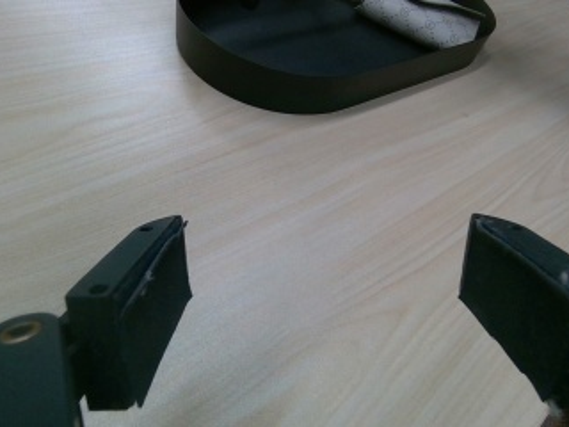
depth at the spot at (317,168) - 0.224 m
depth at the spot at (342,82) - 0.239 m
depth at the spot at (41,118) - 0.202 m
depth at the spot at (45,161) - 0.187 m
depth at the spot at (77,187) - 0.183 m
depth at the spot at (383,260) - 0.195 m
